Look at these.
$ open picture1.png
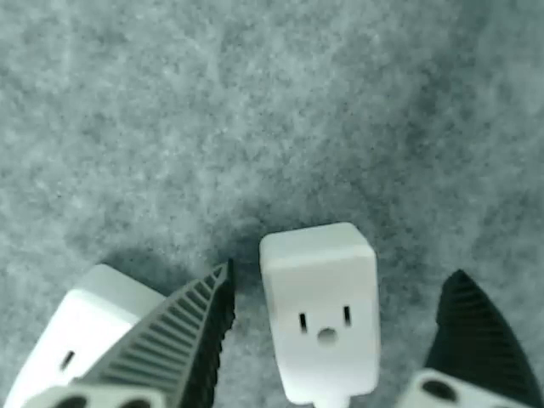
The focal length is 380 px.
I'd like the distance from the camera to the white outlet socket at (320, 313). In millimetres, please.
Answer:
115 mm
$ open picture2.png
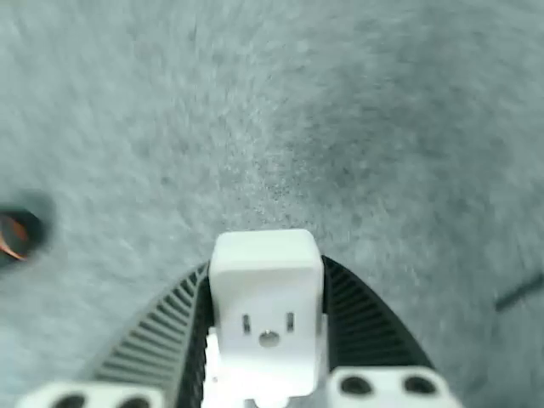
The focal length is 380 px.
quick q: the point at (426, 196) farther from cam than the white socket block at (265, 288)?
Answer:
yes
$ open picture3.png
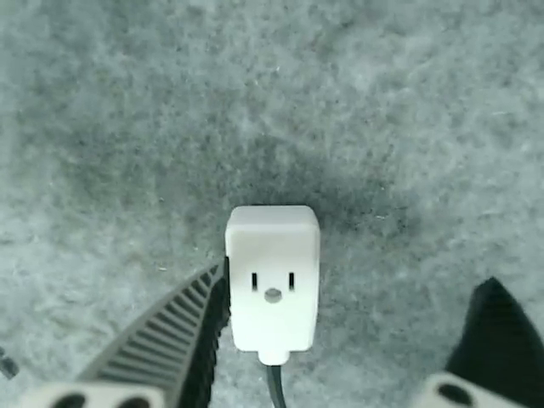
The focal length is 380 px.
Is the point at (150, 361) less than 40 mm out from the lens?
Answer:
no
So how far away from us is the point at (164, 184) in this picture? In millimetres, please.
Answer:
135 mm
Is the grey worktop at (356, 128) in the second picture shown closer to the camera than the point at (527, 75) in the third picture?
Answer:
no
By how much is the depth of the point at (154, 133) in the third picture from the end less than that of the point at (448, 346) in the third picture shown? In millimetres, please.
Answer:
46 mm
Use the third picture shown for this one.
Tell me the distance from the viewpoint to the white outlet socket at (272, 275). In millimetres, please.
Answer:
119 mm
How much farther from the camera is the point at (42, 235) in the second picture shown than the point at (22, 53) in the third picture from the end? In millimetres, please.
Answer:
134 mm
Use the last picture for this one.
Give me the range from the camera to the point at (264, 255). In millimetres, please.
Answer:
119 mm
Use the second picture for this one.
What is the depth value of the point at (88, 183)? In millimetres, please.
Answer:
231 mm
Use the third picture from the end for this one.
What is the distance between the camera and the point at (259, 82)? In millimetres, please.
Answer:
110 mm
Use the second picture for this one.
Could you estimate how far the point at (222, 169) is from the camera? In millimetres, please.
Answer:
222 mm
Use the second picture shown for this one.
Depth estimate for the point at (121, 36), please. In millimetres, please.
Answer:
218 mm
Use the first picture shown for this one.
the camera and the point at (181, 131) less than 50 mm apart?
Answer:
no
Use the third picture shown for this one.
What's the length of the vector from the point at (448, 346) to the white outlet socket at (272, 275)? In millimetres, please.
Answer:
92 mm
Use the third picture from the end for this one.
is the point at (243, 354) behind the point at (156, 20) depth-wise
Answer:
yes
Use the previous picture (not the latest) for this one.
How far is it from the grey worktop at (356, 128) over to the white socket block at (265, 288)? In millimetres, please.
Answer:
133 mm
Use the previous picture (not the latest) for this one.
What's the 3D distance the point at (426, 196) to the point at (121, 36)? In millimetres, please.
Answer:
193 mm
